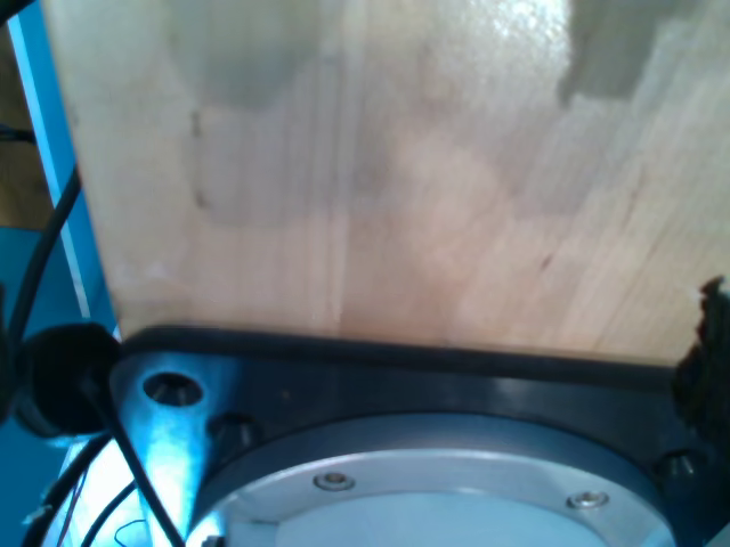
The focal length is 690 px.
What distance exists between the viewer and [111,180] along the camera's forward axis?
0.114 m

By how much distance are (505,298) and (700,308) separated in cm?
3.6

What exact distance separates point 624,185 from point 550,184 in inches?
0.46

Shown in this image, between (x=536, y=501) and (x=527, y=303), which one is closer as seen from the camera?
(x=527, y=303)

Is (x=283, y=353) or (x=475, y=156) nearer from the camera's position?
(x=475, y=156)

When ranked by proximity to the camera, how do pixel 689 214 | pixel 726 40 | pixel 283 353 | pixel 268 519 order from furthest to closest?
pixel 268 519 > pixel 283 353 > pixel 689 214 > pixel 726 40

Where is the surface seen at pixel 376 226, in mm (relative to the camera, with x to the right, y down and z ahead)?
(3, -9, 119)

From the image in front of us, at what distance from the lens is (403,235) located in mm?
120

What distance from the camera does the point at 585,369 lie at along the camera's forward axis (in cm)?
14.0

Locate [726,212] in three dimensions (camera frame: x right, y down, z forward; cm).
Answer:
(6.0, -1.1, 11.5)

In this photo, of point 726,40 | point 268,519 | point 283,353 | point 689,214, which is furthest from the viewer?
point 268,519

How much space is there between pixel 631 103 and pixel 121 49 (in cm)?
7.3

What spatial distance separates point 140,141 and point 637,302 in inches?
3.61

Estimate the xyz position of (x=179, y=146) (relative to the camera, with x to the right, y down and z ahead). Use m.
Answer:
(-0.029, -0.021, 0.109)

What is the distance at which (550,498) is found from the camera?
15.0cm

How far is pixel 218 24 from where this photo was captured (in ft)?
0.313

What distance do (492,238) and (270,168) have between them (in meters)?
0.040

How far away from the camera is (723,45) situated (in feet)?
0.313

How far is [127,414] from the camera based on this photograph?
0.493ft

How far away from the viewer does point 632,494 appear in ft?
0.491

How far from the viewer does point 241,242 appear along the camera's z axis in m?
0.122

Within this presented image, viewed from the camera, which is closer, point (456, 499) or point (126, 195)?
point (126, 195)

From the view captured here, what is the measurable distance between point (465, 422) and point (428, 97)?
0.071 meters
